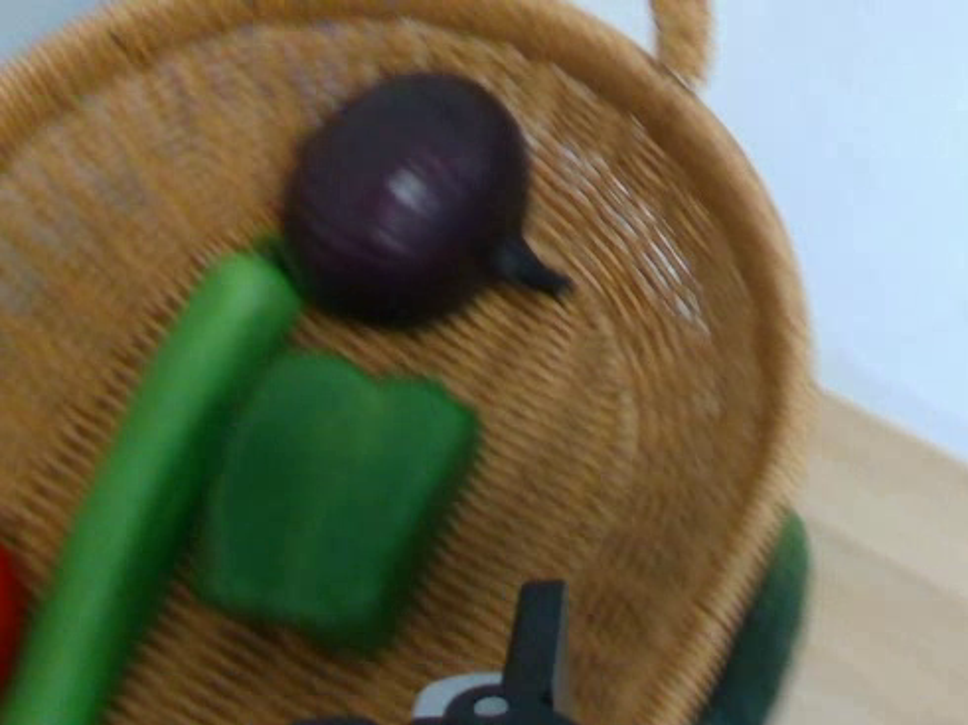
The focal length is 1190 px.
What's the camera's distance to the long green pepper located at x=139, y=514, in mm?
346
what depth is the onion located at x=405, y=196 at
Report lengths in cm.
33.4
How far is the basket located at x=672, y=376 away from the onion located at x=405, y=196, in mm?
106
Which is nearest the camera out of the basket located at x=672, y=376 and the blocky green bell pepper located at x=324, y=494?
blocky green bell pepper
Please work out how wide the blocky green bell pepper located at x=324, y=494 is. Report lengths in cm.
5.8
